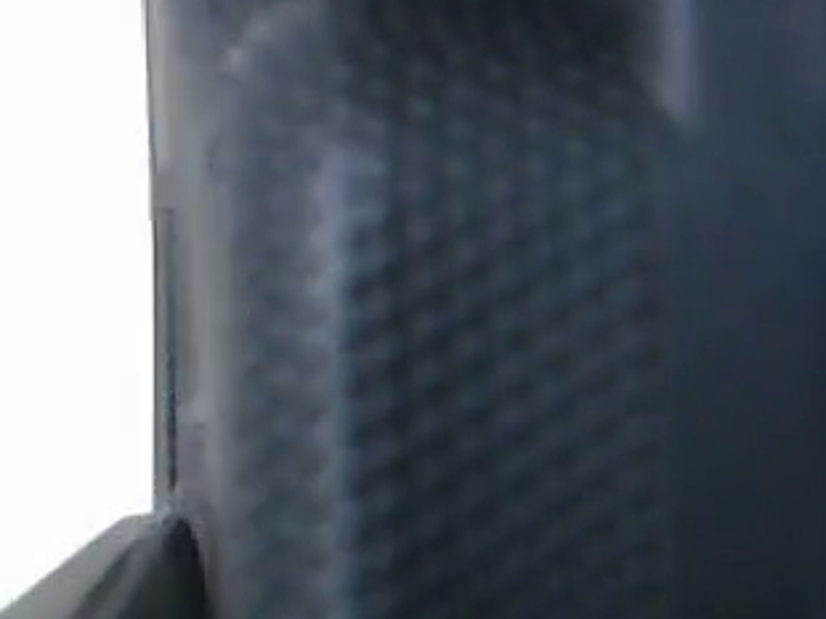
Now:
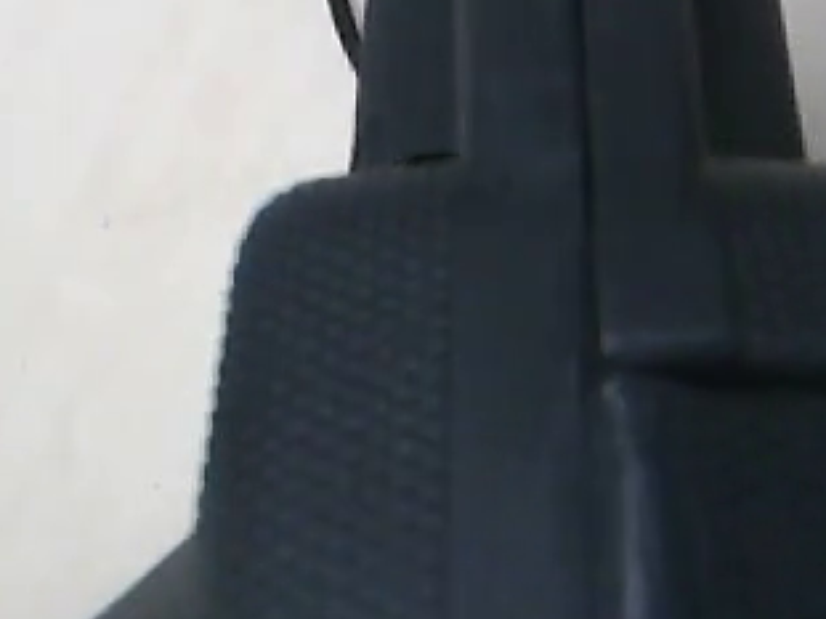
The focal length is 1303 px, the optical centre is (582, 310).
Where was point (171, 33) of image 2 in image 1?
out of view
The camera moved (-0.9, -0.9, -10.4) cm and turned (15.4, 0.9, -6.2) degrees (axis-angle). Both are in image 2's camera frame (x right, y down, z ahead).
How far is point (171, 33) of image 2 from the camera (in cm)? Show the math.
Same point in image 1: out of view, so can't triangulate
Estimated depth: about 49.2 cm
